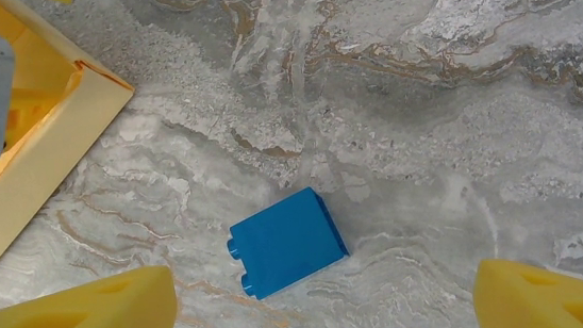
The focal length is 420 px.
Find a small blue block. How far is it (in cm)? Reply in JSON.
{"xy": [288, 242], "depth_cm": 16.7}
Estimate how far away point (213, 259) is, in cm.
20.2
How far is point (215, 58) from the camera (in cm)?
23.7
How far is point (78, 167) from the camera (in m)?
0.229
